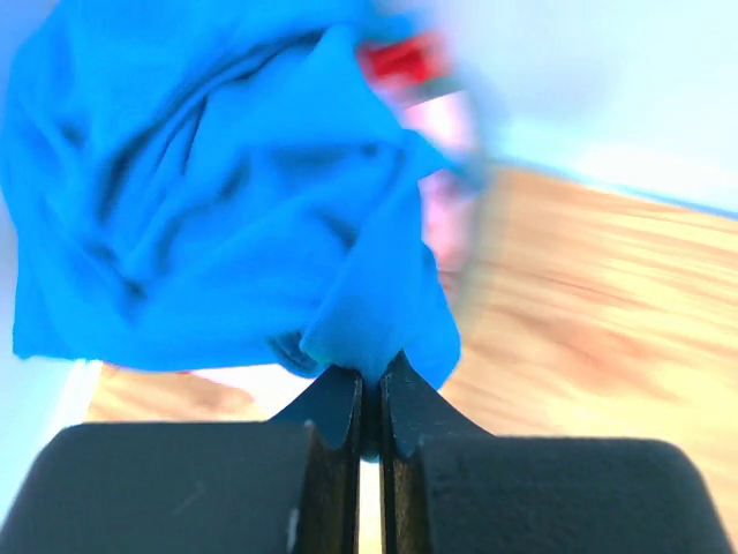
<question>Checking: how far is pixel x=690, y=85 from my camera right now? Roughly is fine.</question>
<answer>Approximately 30 cm</answer>
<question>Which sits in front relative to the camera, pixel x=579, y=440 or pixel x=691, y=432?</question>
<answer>Pixel x=579, y=440</answer>
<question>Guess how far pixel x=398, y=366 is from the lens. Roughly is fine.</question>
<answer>Approximately 11 cm</answer>
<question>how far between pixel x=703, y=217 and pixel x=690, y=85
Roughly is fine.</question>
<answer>Approximately 14 cm</answer>
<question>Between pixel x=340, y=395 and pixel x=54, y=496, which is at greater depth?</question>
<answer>Pixel x=340, y=395</answer>
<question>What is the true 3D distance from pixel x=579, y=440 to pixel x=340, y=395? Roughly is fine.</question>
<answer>Approximately 6 cm</answer>
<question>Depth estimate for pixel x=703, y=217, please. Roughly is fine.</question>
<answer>Approximately 39 cm</answer>
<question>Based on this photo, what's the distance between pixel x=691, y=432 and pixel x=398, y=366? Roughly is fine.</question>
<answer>Approximately 38 cm</answer>
